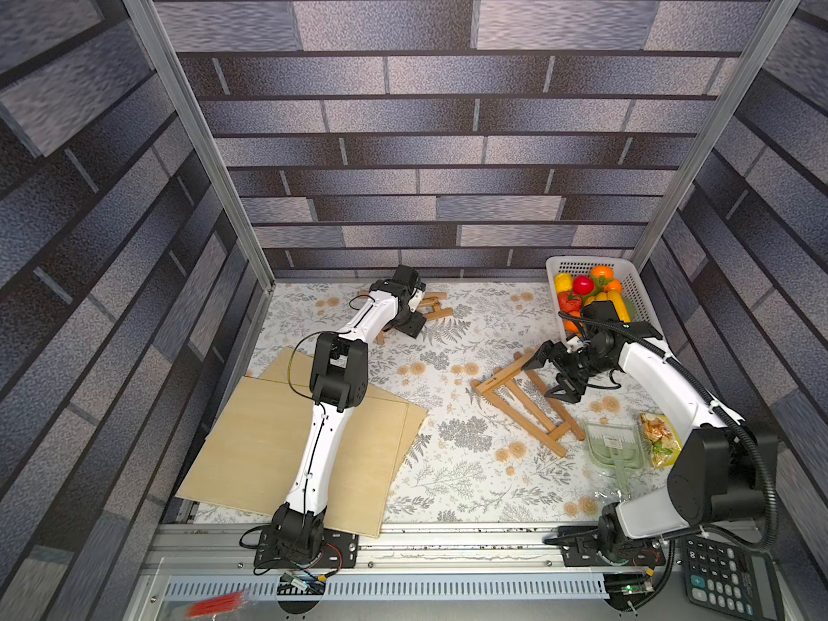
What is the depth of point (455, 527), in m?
0.787
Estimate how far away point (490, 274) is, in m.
1.277
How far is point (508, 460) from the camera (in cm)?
87.0
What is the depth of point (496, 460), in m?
0.869
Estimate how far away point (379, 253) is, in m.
1.201
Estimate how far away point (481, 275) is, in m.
1.265
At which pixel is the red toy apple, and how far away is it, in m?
(583, 285), 1.090 m
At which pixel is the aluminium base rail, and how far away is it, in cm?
(506, 569), 74.9 cm
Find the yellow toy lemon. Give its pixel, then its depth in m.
(563, 283), 1.140 m
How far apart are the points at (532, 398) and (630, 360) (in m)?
0.405
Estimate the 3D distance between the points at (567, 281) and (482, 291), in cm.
26.0
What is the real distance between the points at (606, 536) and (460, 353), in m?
0.533
